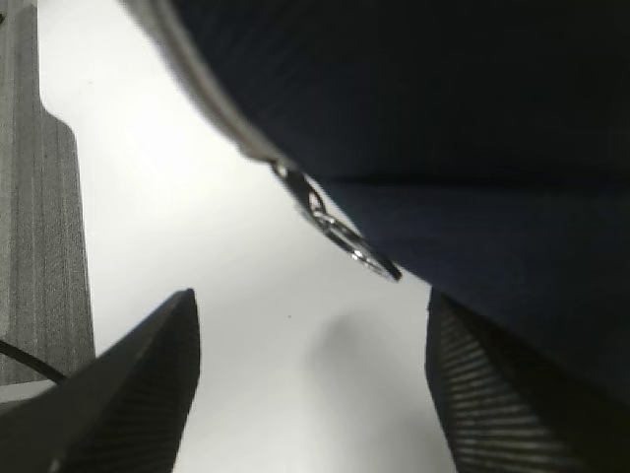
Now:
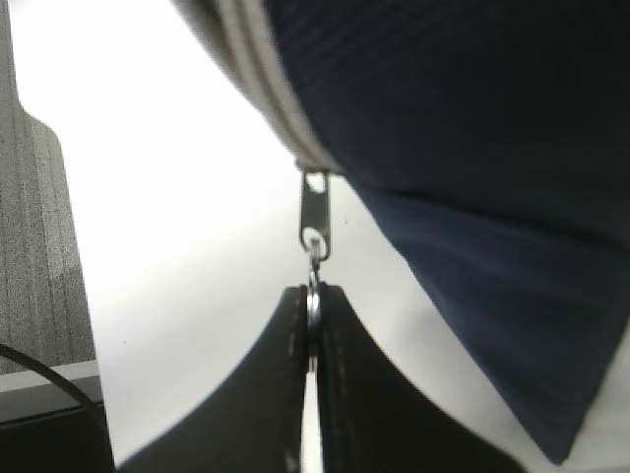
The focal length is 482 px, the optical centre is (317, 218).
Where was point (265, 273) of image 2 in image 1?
[272, 267]
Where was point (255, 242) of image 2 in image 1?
[263, 234]
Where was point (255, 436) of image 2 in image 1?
on the gripper
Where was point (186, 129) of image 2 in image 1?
[197, 119]
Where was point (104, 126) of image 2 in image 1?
[117, 119]
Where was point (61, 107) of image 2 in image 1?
[77, 102]
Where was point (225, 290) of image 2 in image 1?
[230, 285]
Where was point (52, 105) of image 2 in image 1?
[69, 101]
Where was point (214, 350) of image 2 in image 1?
[214, 349]
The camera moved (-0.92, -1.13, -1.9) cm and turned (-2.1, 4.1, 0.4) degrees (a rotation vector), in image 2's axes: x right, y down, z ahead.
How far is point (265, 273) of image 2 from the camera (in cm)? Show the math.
Same point in image 1: (272, 267)
Lens distortion: small
Without the rotation = (272, 267) rotated by (2.1, -4.1, -0.4) degrees = (237, 250)
Shift in x = 237 − 265 = -28 px
Pixels from centre = 237 − 317 = -80 px
Depth = (focal length × move right − pixels from centre × move ahead) / shift = (482 × (-0.92) − (-80) × (-1.9)) / (-28) = (-443.44 − 152) / (-28) = -595.44 / (-28) = 21.3 cm
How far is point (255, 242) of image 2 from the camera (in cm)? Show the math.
Same point in image 1: (263, 234)
Lens distortion: small
Without the rotation = (263, 234) rotated by (2.1, -4.1, -0.4) degrees = (228, 217)
Shift in x = 228 − 255 = -27 px
Pixels from centre = 228 − 317 = -89 px
Depth = (focal length × move right − pixels from centre × move ahead) / shift = (482 × (-0.92) − (-89) × (-1.9)) / (-27) = (-443.44 − 169.1) / (-27) = -612.54 / (-27) = 22.7 cm
